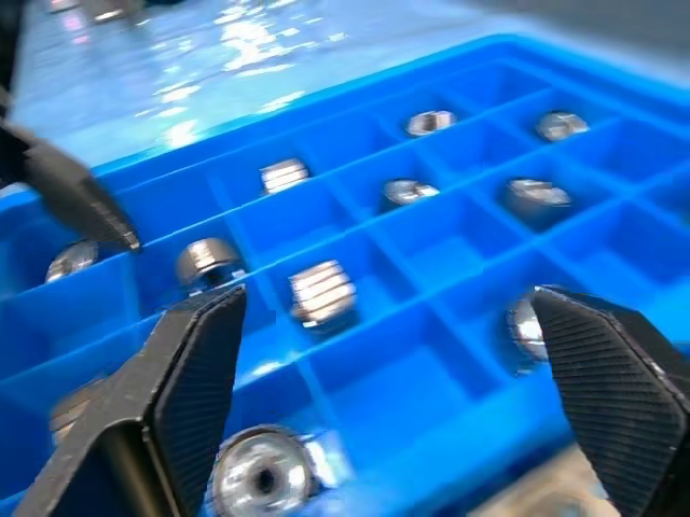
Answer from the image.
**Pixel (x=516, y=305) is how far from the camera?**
17.2 cm

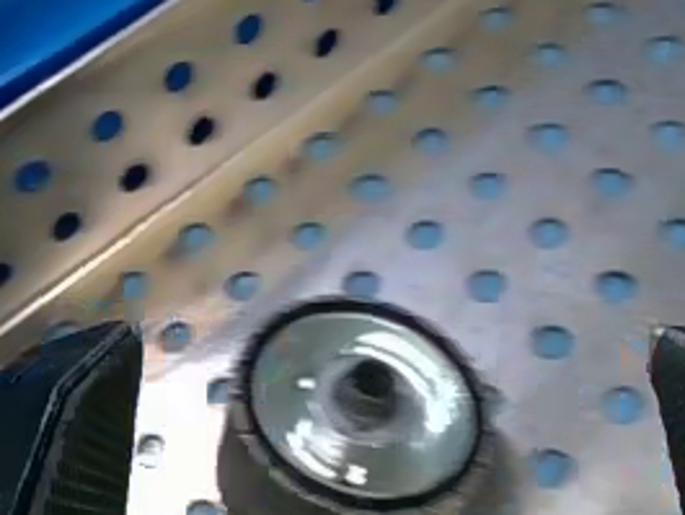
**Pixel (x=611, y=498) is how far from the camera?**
14.9 cm

